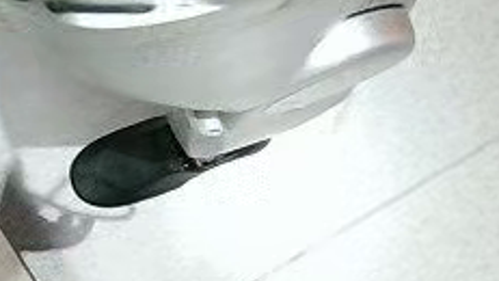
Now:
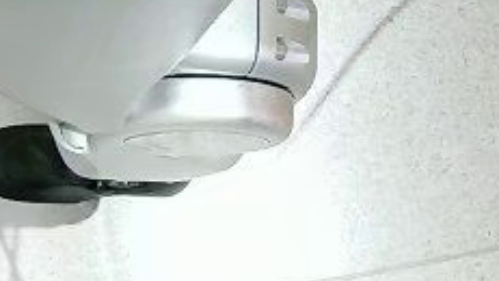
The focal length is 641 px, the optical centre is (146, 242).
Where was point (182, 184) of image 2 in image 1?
[270, 140]
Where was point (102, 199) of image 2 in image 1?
[193, 179]
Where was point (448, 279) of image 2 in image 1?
out of view
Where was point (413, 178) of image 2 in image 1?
[482, 49]
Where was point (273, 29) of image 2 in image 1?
out of view
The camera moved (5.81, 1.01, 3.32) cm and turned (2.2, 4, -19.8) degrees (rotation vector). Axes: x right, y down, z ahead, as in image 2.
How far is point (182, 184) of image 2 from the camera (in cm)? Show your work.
Same point in image 1: (270, 140)
Lens distortion: small
With the camera's turn undone = (270, 140) rotated by (-2.2, -4, 19.8) degrees = (247, 205)
Disparity in x = 247 − 182 = 65 px
Pixels from centre = 247 − 146 = 101 px
Depth = (focal length × move right − pixels from centre × move ahead) ÷ disparity = (641 × 5.81 − 101 × 3.32) ÷ 65 = (3724.21 − 335.32) ÷ 65 = 3388.89 ÷ 65 = 52.1 cm
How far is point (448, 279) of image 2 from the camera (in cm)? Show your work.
Same point in image 1: out of view, so can't triangulate
Estimated depth ≈ 53.0 cm
